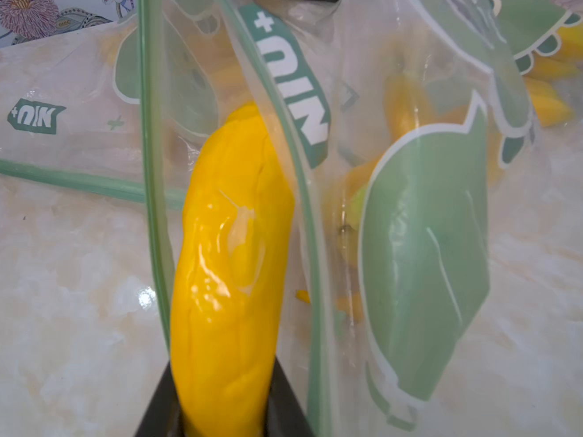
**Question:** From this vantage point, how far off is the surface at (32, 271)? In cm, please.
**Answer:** about 18.5 centimeters

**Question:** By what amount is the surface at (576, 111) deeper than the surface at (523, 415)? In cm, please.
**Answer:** about 19.9 centimeters

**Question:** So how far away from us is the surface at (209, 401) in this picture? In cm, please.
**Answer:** about 6.2 centimeters

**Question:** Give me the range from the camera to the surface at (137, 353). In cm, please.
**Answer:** about 17.2 centimeters

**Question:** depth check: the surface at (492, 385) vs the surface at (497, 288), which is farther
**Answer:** the surface at (497, 288)

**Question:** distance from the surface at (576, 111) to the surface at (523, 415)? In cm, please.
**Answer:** about 34.7 centimeters

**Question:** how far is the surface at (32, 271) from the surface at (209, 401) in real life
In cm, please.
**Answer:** about 21.0 centimeters

